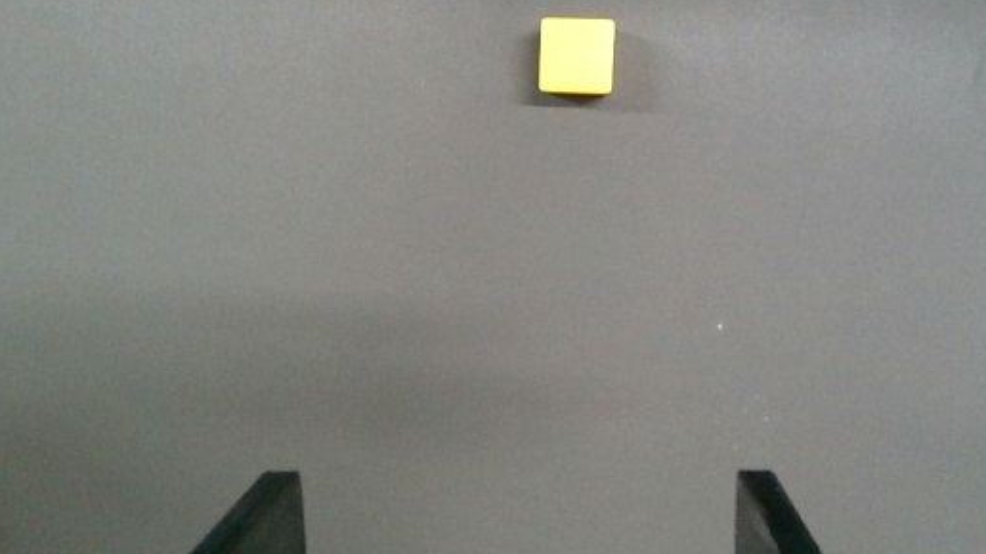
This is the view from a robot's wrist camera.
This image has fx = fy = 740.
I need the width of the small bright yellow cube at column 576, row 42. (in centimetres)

5.1 cm

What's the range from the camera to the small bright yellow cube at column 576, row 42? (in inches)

19.9 in

